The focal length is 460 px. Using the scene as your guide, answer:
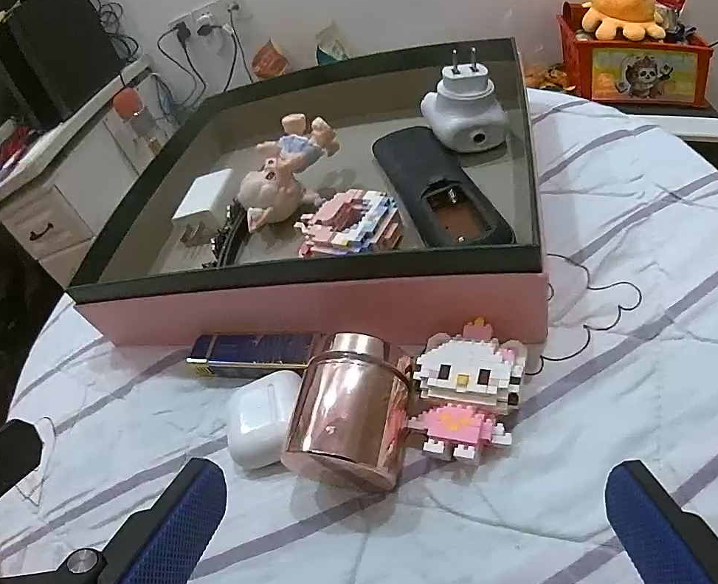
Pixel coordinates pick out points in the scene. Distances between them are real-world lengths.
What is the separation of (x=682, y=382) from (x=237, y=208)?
0.29 meters

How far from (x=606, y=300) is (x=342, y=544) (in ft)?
0.54

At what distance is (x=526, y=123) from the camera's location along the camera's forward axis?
21.2 centimetres

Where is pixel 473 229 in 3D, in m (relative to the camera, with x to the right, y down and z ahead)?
(0.059, -0.033, 0.233)

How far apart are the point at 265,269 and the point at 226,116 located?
271 mm

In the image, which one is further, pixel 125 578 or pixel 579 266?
pixel 579 266

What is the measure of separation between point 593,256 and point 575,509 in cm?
13.1

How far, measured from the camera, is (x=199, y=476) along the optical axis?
0.10m

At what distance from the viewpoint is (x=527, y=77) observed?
93.1 cm

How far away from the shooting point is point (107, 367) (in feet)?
0.92

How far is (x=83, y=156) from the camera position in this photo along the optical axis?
961 mm

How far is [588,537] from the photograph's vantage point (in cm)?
13.3

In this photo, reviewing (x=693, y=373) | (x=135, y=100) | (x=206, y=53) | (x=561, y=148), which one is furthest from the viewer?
(x=206, y=53)

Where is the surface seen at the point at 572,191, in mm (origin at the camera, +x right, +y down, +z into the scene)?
(127, -63, 249)

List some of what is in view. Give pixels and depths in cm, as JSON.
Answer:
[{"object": "grey plug adapter", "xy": [466, 107], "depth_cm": 27.3}, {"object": "white charger", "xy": [204, 203], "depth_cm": 31.7}, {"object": "orange plush octopus", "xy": [625, 4], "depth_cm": 69.1}, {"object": "white earbud case", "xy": [263, 421], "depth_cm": 19.4}, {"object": "pink dress", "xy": [457, 427], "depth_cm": 16.4}, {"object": "pink tray", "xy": [311, 310], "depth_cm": 21.1}]

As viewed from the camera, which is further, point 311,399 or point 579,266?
point 579,266

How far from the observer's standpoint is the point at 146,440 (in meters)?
0.23

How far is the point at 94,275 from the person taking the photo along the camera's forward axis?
0.917 feet
